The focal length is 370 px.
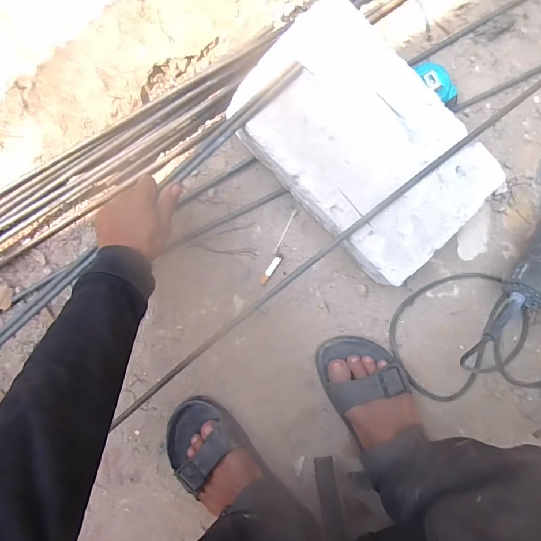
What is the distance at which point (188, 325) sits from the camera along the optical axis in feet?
1.832

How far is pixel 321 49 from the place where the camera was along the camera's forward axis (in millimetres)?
448

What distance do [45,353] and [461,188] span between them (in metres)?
0.484

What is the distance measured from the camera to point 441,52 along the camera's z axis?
0.559 m

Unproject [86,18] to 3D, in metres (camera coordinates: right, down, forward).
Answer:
(-0.252, -0.345, 0.503)

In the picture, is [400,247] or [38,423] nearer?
[38,423]

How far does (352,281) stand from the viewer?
21.71 inches

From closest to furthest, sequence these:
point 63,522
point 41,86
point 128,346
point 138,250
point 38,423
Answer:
point 63,522 < point 38,423 < point 128,346 < point 138,250 < point 41,86

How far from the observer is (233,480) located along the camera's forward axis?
19.96 inches

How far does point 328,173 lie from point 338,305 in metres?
0.203

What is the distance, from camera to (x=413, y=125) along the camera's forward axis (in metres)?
0.450

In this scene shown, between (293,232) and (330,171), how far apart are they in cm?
13.0

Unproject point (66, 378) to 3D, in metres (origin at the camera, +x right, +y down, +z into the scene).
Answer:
(-0.163, 0.086, 0.293)

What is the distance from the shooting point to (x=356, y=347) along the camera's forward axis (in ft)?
1.745

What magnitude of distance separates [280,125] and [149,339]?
0.362 m

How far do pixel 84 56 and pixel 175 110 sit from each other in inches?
5.29

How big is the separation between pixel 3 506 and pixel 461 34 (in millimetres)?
755

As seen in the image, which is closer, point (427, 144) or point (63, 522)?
point (63, 522)

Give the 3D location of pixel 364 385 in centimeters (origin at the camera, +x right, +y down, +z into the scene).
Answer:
(12.9, 15.8, 50.5)

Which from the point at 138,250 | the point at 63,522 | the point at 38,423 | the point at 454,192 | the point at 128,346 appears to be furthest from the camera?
the point at 454,192

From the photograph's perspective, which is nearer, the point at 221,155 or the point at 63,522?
the point at 63,522

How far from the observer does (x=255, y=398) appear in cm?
54.8

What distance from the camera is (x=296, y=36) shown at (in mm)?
446
